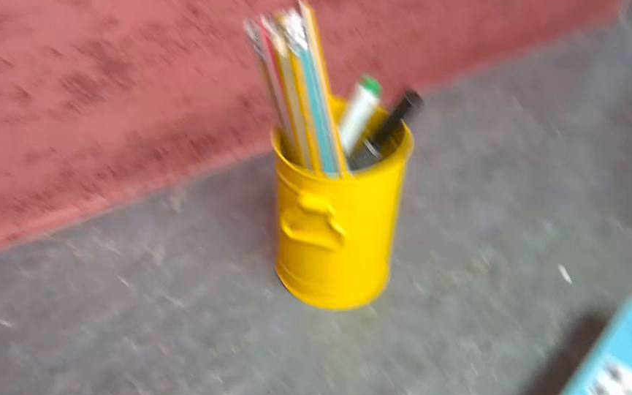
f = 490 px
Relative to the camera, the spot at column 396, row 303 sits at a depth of 15.5 inches.
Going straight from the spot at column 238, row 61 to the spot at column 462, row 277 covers 11.4 inches.
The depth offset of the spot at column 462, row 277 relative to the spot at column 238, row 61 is -3.8 inches.
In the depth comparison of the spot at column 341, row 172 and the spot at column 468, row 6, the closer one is the spot at column 341, row 172.
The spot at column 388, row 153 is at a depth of 14.7 inches.
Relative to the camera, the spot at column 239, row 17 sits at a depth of 19.3 inches.
